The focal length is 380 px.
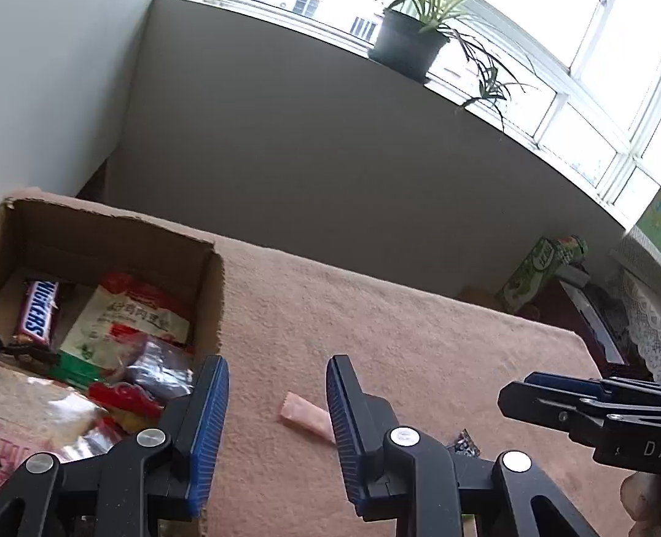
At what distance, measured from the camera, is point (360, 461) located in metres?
0.074

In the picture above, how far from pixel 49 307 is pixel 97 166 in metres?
0.479

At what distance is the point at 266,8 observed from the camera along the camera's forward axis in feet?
3.714

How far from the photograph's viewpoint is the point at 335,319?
33.8 centimetres

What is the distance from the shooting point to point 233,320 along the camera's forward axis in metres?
0.284

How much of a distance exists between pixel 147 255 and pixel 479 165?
786 millimetres

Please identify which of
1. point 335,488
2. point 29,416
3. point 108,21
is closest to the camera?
point 29,416

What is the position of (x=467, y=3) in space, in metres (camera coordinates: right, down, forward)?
(0.597, -1.050, 1.181)

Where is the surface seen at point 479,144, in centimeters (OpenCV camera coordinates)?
(34.6, -27.7, 78.4)

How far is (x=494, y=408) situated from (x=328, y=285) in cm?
21.4

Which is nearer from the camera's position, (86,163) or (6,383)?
(6,383)

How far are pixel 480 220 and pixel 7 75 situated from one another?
0.975 meters

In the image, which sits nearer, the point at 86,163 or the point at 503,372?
the point at 503,372

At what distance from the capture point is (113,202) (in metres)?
0.737

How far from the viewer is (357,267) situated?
95.6 centimetres

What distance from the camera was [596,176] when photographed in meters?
1.801

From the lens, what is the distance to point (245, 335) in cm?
27.7

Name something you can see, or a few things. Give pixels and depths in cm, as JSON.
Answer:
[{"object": "small pink packet", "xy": [304, 413], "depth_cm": 24.7}]
